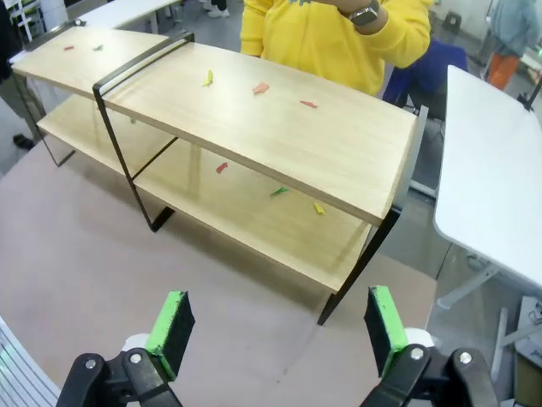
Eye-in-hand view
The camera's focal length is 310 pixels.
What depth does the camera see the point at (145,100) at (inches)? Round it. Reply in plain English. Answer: The point at (145,100) lies at roughly 15in from the camera.
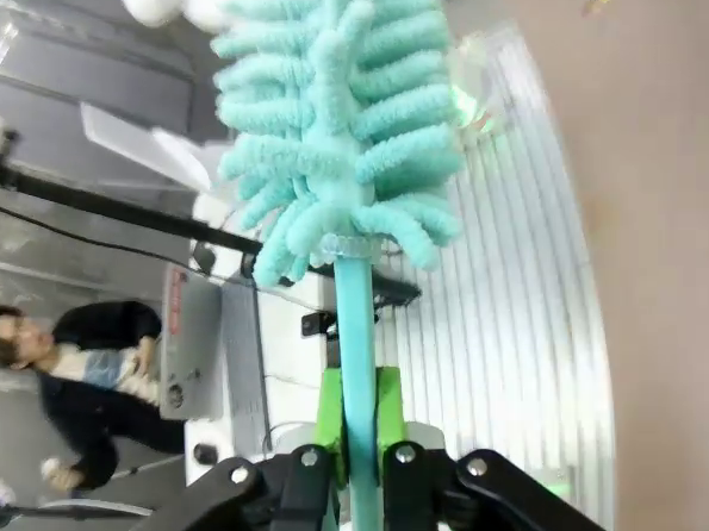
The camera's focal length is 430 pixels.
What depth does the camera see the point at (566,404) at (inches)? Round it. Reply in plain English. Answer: The point at (566,404) lies at roughly 22in from the camera.
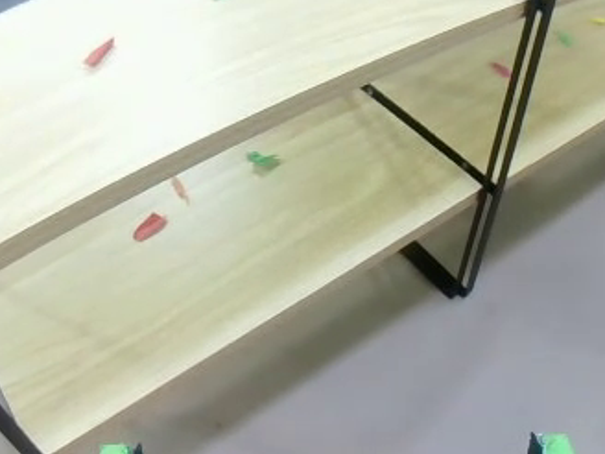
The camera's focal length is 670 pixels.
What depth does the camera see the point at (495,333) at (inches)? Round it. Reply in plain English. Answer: The point at (495,333) lies at roughly 25in from the camera.
